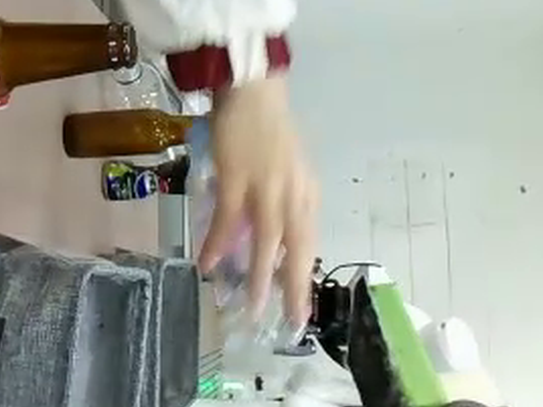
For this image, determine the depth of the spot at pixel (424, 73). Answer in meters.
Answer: 3.81 meters
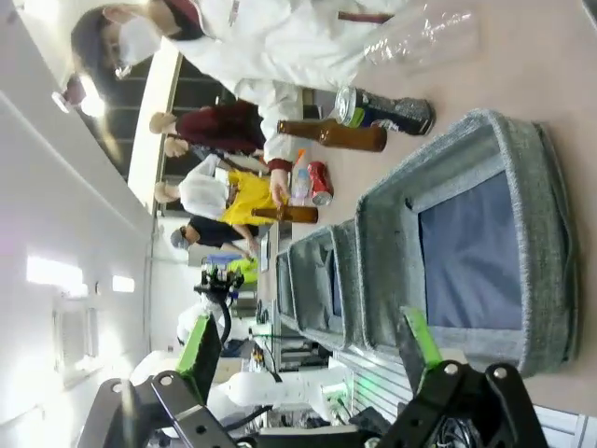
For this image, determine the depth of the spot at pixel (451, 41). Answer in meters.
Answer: 0.38 meters
